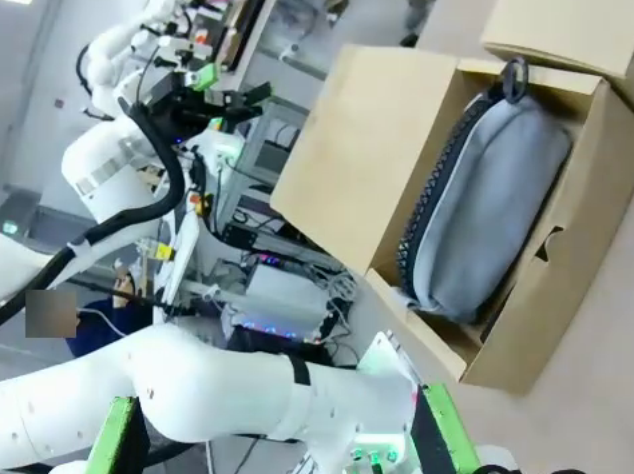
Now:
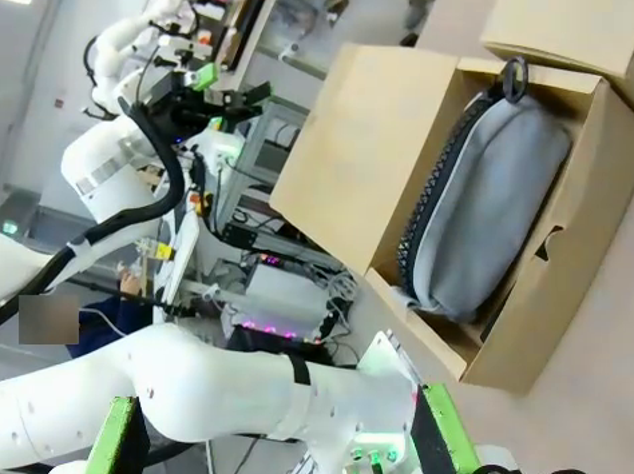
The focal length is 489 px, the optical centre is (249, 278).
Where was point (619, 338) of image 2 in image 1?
[626, 359]
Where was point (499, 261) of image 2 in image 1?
[499, 261]
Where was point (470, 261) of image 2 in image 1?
[467, 266]
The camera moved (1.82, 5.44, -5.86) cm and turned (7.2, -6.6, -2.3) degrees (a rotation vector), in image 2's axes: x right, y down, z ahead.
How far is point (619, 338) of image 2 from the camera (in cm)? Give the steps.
Match in image 1: (626, 359)
Lens distortion: too large to triangulate
Estimated depth ≈ 28.3 cm
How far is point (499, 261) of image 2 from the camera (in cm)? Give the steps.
Match in image 1: (499, 261)
Lens distortion: too large to triangulate
Estimated depth ≈ 38.3 cm
